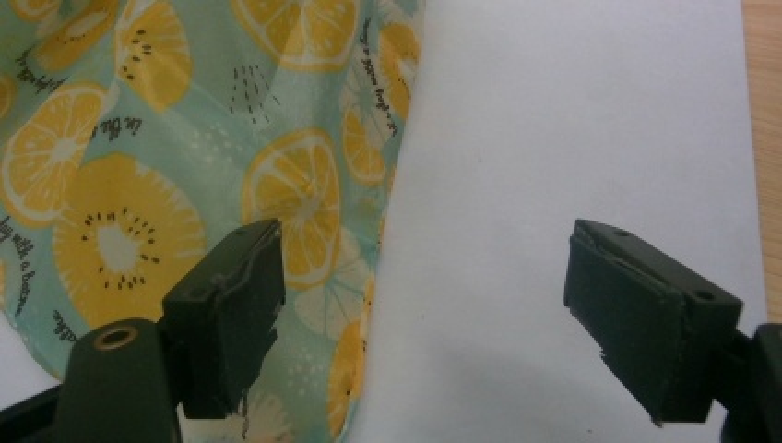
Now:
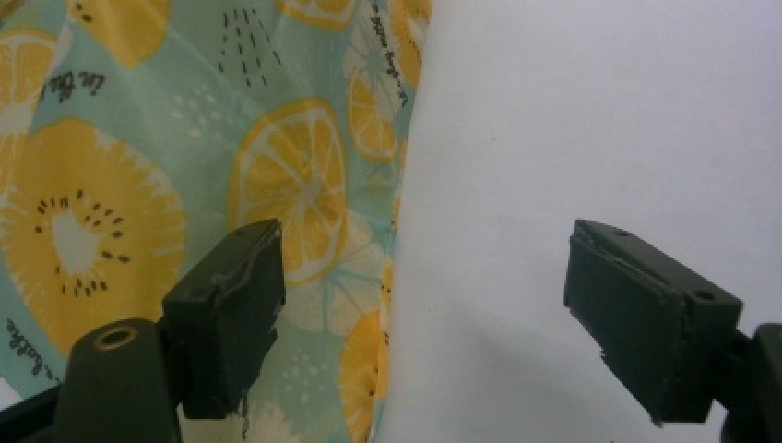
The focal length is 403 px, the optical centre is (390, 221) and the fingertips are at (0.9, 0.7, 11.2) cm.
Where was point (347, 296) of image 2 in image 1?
[339, 304]
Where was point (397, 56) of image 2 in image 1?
[387, 92]
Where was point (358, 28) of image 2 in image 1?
[351, 69]
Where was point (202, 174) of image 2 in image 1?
[216, 192]
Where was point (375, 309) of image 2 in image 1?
[357, 318]
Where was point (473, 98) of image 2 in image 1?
[459, 125]
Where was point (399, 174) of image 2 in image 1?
[386, 196]
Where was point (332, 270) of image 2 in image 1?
[329, 279]
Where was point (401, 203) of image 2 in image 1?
[386, 223]
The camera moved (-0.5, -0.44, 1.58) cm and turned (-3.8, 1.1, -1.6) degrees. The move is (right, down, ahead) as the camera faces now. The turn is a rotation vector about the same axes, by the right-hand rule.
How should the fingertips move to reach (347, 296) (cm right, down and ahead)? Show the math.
In image 1: (339, 304)
Lens distortion: small
With the camera's turn undone = (339, 304) rotated by (3.8, -1.1, 1.6) degrees = (330, 275)
Disparity in y = 275 - 296 = -21 px
Pixels from centre = 275 - 221 = 54 px
Depth = (focal length · move down - pixels from centre · move ahead) / disparity = (403 · (-0.44) - 54 · 1.58) / (-21) = (-177.32 - 85.32) / (-21) = -262.64 / (-21) = 12.5 cm
Right of the camera = (x - centre x) · depth / focal length = (347 - 390) · 12.5 / 403 = -1.3 cm
Down from the camera = (y - centre y) · depth / focal length = (296 - 221) · 12.5 / 403 = 2.3 cm
Offset = (right, down, depth) - fingertips = (-1.3, 2.3, 12.5) - (0.9, 0.7, 11.2) = (-2.2, 1.6, 1.3) cm
Is that point where the fingertips would close? no
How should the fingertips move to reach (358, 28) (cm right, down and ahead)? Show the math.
In image 1: (351, 69)
Lens distortion: small
With the camera's turn undone = (351, 69) rotated by (3.8, -1.1, 1.6) degrees = (347, 36)
Disparity in x = 347 - 358 = -11 px
Pixels from centre = 347 - 390 = -43 px
Depth = (focal length · move right - pixels from centre · move ahead) / disparity = (403 · (-0.5) - (-43) · 1.58) / (-11) = (-201.5 - (-67.94)) / (-11) = -133.56 / (-11) = 12.1 cm
Right of the camera = (x - centre x) · depth / focal length = (358 - 390) · 12.1 / 403 = -1.0 cm
Down from the camera = (y - centre y) · depth / focal length = (28 - 221) · 12.1 / 403 = -5.8 cm
Offset = (right, down, depth) - fingertips = (-1.0, -5.8, 12.1) - (0.9, 0.7, 11.2) = (-1.9, -6.5, 0.9) cm
Is that point where the fingertips would close? no
